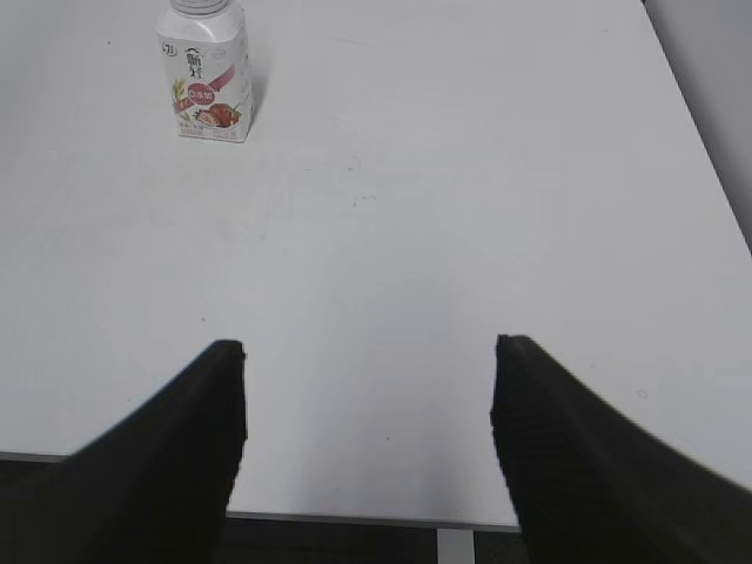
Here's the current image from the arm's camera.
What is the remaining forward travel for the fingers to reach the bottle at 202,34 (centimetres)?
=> 32.2 centimetres.
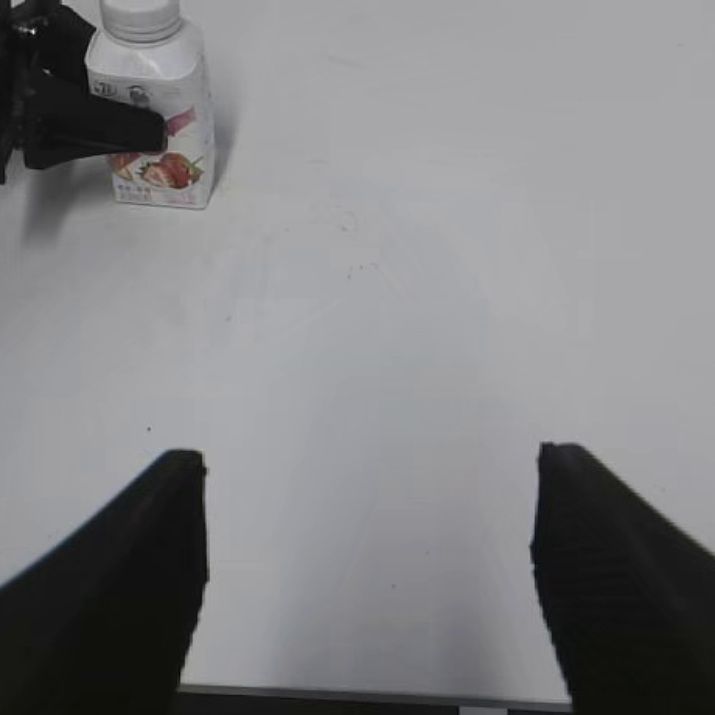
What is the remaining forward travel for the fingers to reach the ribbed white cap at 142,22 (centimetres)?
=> 32.1 centimetres.
